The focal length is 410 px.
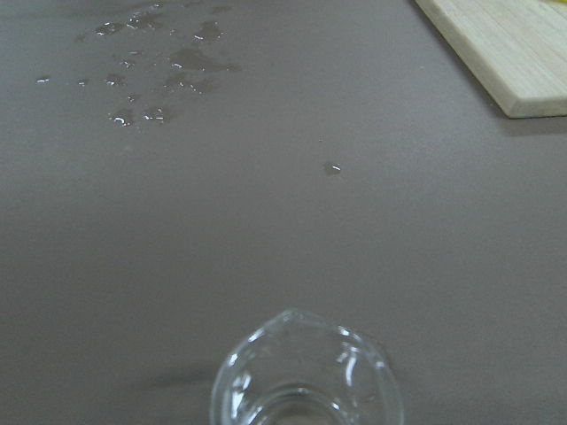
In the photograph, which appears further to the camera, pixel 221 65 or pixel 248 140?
pixel 221 65

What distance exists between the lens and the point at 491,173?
0.26 meters

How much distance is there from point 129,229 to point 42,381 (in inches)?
3.32

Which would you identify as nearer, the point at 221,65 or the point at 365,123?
the point at 365,123

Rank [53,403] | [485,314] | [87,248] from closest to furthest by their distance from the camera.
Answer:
[53,403] < [485,314] < [87,248]

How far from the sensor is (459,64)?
13.80 inches

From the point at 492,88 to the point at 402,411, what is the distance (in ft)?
0.83

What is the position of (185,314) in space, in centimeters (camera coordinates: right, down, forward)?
(-4.7, 4.9, 19.3)

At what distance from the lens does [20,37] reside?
1.270ft

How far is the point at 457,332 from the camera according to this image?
0.611 ft

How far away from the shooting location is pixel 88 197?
245 mm

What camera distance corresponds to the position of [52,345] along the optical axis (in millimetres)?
182

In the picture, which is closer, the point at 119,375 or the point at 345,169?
the point at 119,375

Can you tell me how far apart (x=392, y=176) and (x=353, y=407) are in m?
0.14

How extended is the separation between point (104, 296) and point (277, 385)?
96mm

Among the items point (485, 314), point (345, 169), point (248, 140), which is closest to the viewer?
point (485, 314)

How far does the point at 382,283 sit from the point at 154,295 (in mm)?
112

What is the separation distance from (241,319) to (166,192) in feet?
0.32

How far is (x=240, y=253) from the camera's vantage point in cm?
21.7

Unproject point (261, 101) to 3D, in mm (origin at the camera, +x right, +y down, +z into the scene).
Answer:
(-17, -84, 313)

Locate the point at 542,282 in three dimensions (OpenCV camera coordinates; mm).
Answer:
(129, 35, 204)

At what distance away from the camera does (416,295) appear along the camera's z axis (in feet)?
0.65

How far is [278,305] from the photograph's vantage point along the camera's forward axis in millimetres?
196
